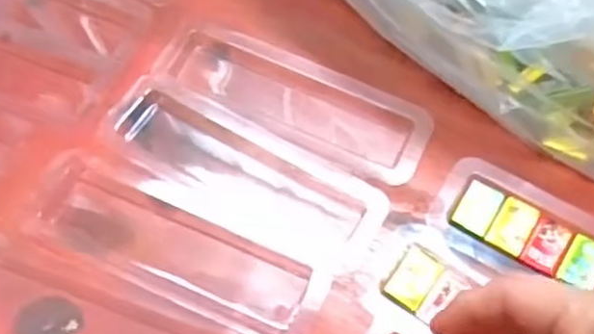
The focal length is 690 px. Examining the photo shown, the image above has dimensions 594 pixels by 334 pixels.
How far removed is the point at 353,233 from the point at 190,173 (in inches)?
3.20

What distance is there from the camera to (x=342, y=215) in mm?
318

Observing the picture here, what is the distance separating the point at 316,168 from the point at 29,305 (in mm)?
142

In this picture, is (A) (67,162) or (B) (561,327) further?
(A) (67,162)

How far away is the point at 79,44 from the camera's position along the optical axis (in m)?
0.355

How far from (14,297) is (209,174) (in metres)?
0.100

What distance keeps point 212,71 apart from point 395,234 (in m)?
0.125

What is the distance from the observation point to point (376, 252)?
12.17 inches

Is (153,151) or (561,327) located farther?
(153,151)

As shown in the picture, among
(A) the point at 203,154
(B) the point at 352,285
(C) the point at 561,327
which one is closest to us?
(C) the point at 561,327

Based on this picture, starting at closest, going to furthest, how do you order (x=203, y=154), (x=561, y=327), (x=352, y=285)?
(x=561, y=327) < (x=352, y=285) < (x=203, y=154)

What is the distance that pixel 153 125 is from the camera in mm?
337

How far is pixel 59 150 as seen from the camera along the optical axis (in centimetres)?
32.5

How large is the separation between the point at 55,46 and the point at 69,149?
2.45 inches

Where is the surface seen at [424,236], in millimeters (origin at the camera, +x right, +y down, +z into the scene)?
(57, 31, 311)

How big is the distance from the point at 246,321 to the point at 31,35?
18.7 cm

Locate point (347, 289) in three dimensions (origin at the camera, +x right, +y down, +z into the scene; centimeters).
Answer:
(2.2, 5.3, 30.1)

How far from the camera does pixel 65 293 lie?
0.300 m

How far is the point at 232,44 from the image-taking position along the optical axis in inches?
14.30

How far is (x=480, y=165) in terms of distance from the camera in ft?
1.070

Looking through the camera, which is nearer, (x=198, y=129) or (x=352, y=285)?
(x=352, y=285)

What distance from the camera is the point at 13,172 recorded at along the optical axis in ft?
1.054

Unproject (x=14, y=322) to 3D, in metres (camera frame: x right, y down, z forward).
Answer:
(-0.119, 0.066, 0.294)
